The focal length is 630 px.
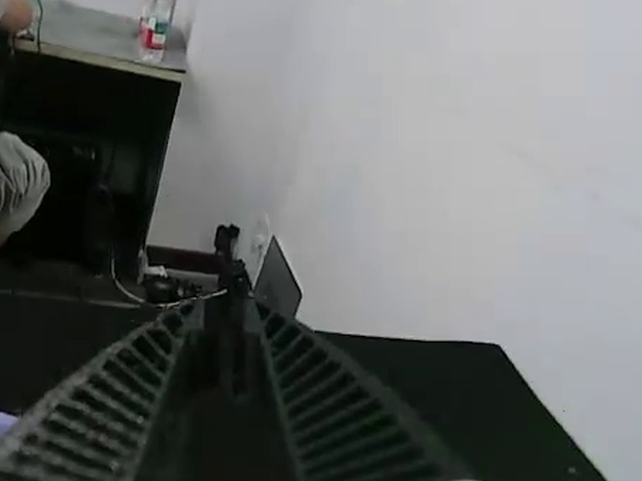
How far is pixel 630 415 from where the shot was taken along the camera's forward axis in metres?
0.624

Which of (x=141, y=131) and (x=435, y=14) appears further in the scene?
(x=141, y=131)

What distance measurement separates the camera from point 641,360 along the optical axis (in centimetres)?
61.7

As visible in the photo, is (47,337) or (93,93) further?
(93,93)

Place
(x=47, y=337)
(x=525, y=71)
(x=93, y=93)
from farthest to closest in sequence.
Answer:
1. (x=93, y=93)
2. (x=525, y=71)
3. (x=47, y=337)

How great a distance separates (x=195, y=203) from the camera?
1958 mm

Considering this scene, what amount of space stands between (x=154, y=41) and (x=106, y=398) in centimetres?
178.9

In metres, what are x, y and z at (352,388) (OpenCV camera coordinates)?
(0.005, 0.023, 0.101)

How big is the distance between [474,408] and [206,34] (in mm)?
1426

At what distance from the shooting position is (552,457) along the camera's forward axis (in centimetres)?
59.2

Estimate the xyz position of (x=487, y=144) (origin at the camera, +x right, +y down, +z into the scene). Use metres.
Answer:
(0.217, -0.126, 0.843)

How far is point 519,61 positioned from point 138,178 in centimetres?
130.1

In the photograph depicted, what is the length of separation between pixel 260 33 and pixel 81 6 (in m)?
0.615

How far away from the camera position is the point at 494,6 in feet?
2.808

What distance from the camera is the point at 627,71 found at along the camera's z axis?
65.7 cm

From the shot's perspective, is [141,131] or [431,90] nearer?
[431,90]

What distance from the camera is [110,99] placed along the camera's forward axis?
170.2 cm

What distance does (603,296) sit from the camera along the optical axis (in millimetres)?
662

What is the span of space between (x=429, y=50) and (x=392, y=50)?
11.4cm

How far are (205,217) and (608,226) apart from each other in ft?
4.851

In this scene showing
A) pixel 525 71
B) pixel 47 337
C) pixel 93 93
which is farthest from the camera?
pixel 93 93

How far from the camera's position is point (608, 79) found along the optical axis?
2.226 feet

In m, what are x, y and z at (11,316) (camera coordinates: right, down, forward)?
(-0.272, 0.067, 0.549)
